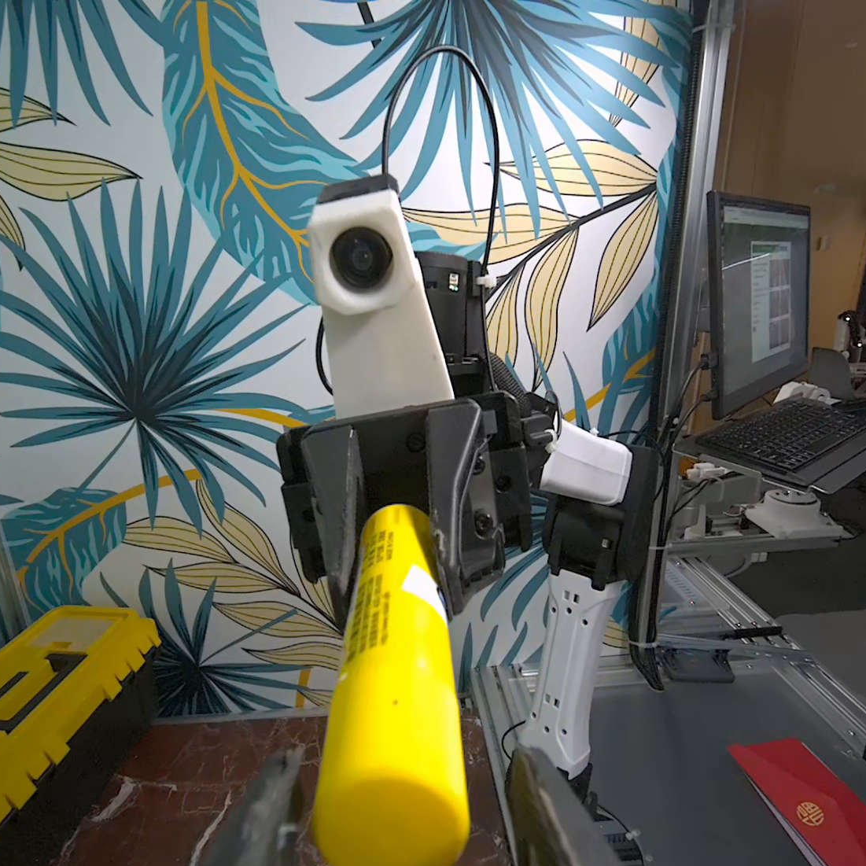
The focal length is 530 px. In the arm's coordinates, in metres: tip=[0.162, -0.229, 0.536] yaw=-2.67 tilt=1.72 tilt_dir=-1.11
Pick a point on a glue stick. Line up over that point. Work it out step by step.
Glue stick: at (388, 786)
Where the gripper would land: (402, 770)
Error right in the image ≈ -0.001 m
Error up in the image ≈ -0.014 m
Image right, in the arm's axes = (cos(yaw), sin(yaw)) = (cos(-2.67), sin(-2.67)) = (-0.891, -0.454)
Image up, in the arm's axes = (-sin(yaw), cos(yaw)) = (0.454, -0.891)
Move = error right · image right + error up · image up = -0.001 · (-0.891, -0.454) + (-0.014) · (0.454, -0.891) = (-0.005, 0.013) m
New position = tip + move = (0.162, -0.229) + (-0.005, 0.013) = (0.157, -0.216) m
Length of the move = √((-0.005)² + 0.013²) = 0.014 m
Lined up before the move (within 0.02 m)? 0.014 < 0.02, so yes
